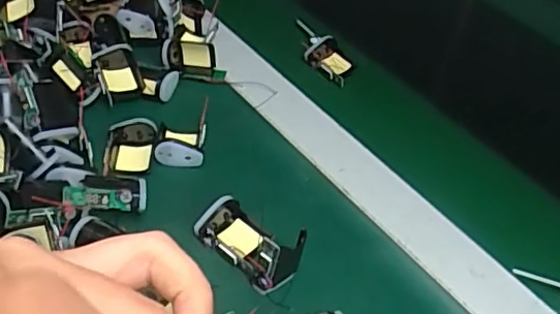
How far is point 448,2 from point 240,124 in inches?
16.91

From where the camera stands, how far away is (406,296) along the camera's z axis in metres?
0.379

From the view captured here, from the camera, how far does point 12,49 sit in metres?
0.430

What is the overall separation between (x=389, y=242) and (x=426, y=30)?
45.9 cm

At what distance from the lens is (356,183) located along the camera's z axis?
1.475 feet

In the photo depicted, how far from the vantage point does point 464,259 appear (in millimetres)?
406

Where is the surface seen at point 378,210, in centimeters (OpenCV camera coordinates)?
(7.3, 3.9, 43.1)

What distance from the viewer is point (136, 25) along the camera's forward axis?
1.744ft

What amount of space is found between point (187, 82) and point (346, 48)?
0.165 m

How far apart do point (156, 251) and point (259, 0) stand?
2.347 ft

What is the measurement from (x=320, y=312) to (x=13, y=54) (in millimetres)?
290

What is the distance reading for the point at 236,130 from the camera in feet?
1.545

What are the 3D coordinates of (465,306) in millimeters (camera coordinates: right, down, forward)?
(121, 98, 382)

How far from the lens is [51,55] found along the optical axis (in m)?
0.457

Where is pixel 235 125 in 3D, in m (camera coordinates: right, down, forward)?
(-0.037, -0.026, 0.475)

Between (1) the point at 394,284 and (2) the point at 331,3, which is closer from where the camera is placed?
(1) the point at 394,284

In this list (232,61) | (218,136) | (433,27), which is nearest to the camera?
(218,136)

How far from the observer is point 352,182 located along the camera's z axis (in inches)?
17.74

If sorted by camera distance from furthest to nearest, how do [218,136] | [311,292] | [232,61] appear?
[232,61]
[218,136]
[311,292]

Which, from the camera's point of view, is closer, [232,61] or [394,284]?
[394,284]

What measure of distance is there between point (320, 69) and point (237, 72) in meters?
0.085

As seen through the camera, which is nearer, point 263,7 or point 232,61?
point 232,61

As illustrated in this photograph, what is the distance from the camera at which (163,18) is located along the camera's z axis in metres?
0.550
